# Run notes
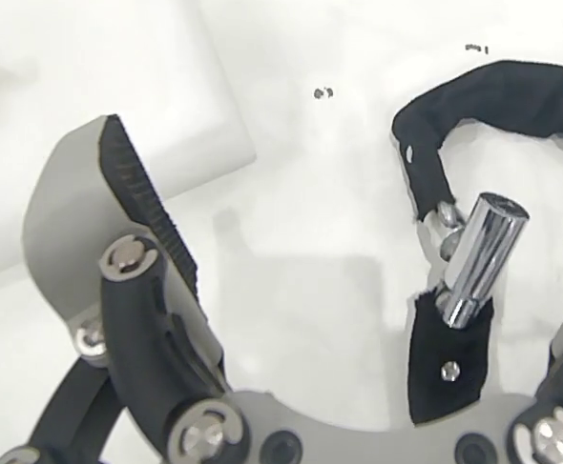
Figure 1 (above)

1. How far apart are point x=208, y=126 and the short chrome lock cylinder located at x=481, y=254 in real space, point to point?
0.111 m
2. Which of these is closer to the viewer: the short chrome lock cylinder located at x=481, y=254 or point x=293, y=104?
the short chrome lock cylinder located at x=481, y=254
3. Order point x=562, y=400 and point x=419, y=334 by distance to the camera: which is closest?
point x=562, y=400
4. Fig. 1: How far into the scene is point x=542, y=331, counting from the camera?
0.183 m
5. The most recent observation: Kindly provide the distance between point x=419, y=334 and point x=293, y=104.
0.119 m
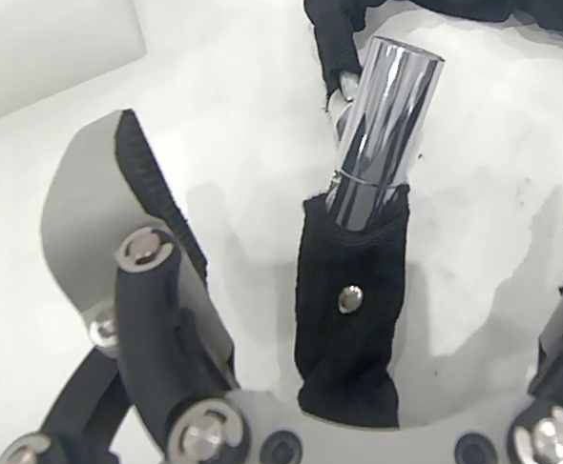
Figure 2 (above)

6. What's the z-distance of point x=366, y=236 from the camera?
0.114 m
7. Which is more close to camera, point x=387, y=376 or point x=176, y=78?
point x=387, y=376
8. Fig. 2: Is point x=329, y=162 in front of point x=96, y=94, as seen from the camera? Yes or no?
yes
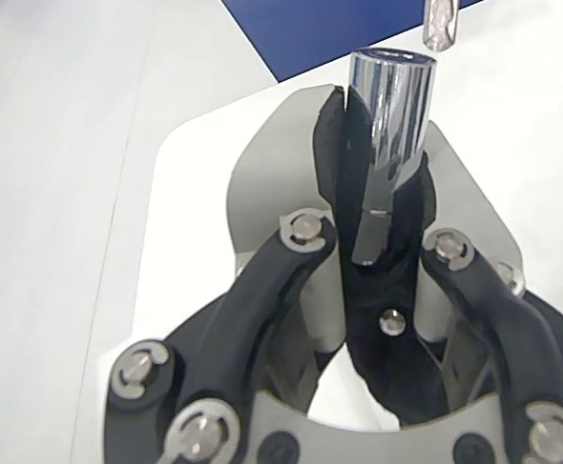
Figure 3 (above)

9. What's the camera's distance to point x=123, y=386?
0.083 m
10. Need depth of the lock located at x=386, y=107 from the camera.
0.099 m
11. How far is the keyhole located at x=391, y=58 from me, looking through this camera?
0.099 m
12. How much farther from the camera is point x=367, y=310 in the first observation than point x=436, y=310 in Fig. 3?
0.112 m
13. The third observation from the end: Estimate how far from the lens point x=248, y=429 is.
0.069 m
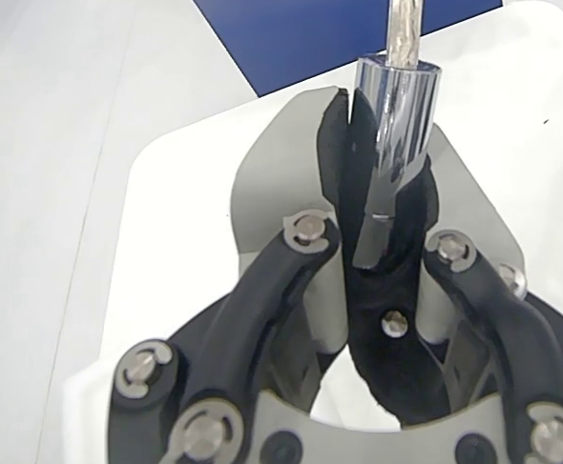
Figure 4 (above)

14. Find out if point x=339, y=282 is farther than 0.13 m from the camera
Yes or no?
no
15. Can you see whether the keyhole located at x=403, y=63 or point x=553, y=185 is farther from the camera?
point x=553, y=185
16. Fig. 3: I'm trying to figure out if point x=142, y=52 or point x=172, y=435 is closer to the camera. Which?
point x=172, y=435
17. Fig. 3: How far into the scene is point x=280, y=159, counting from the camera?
0.101 m
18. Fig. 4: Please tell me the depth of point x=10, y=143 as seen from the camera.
2.099 m
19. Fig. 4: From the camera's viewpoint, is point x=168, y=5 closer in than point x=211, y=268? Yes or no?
no
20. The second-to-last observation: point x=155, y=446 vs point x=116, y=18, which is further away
point x=116, y=18
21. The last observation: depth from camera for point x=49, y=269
1.588 m
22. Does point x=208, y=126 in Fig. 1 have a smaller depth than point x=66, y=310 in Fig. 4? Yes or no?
yes
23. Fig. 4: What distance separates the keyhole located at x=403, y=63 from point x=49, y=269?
1.662 m
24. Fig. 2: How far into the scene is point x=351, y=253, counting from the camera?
0.115 m
